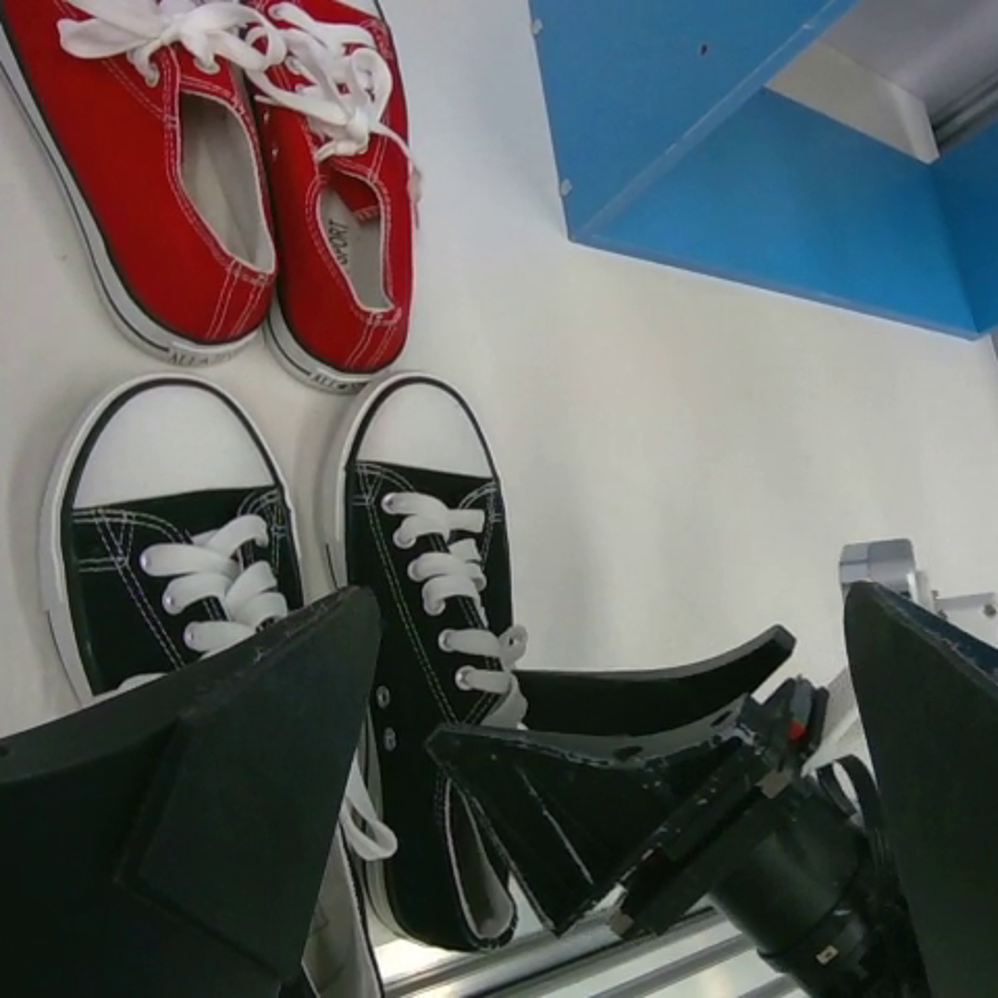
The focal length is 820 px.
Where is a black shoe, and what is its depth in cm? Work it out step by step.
Pixel: (414, 508)
Edges: (405, 374), (458, 949)
Span in pixels = √((458 - 405)² + (949 - 374)²) = 577 px
Actual span ≈ 24.2 cm
Distance from the camera = focal length × actual span / span in pixels = 820 × 24.2 / 577 = 34.4 cm
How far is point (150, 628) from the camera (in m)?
0.288
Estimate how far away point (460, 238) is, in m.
0.471
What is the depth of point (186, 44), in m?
0.321
